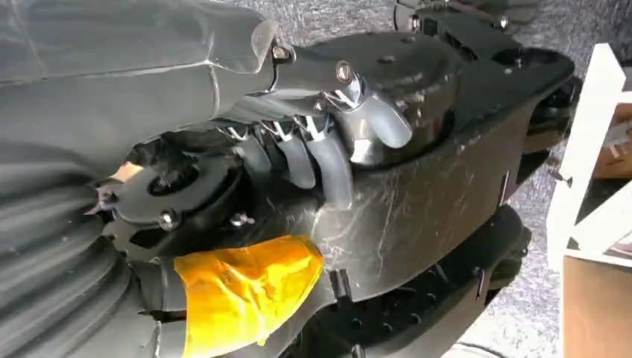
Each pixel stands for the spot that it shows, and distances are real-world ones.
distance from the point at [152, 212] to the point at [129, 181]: 3.7 centimetres.
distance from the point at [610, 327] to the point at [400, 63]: 71.1 centimetres.
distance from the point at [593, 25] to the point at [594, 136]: 16.6 centimetres.
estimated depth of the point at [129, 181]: 17.2 centimetres.
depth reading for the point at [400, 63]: 15.9 centimetres.
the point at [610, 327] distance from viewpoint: 57.5 centimetres.
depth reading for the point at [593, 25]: 46.9 centimetres.
